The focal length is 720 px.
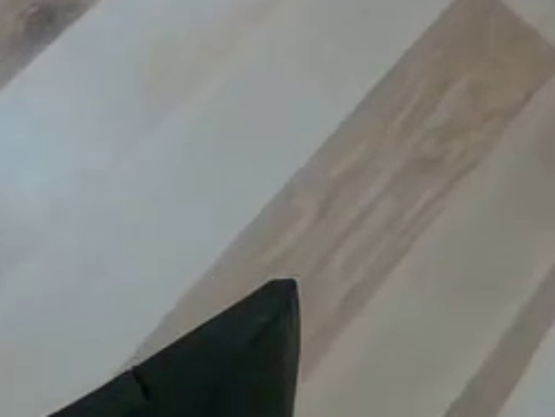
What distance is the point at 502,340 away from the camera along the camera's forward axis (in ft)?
0.791

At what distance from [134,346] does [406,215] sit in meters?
0.097

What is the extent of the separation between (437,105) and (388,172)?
0.103 ft

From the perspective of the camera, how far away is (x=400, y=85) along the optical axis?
0.833 feet

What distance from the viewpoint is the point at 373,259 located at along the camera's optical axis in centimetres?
24.3

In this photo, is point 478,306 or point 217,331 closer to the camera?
point 217,331

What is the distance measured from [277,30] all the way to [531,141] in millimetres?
100

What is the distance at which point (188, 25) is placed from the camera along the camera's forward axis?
25.2 cm

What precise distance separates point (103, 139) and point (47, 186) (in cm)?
2.2

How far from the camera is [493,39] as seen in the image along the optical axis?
260 millimetres

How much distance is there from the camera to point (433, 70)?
0.256 m

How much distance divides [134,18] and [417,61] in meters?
0.098

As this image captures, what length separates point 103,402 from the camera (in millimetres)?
72

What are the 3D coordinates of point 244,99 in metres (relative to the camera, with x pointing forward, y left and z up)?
(0.249, 0.010, 0.037)

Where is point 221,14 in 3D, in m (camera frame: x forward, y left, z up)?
(0.254, 0.018, 0.067)

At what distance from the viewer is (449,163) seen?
0.822 ft

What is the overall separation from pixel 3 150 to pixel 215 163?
6.5cm

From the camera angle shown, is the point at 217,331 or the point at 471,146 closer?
the point at 217,331

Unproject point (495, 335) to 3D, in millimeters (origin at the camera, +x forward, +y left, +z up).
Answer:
(241, -75, -44)

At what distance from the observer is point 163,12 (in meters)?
0.252
